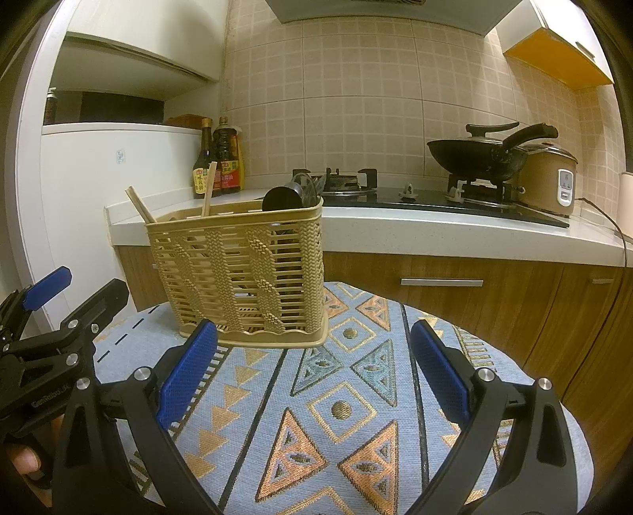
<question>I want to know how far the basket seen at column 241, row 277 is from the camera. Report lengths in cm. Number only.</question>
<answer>21.9</answer>
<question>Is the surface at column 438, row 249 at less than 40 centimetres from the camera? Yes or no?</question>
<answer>Yes.</answer>
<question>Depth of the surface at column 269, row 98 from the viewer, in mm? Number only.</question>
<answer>795</answer>
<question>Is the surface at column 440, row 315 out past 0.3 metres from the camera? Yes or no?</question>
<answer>Yes.</answer>
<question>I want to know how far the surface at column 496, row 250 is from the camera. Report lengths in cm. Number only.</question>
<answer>29.8</answer>
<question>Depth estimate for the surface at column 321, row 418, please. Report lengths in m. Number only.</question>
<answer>0.164</answer>
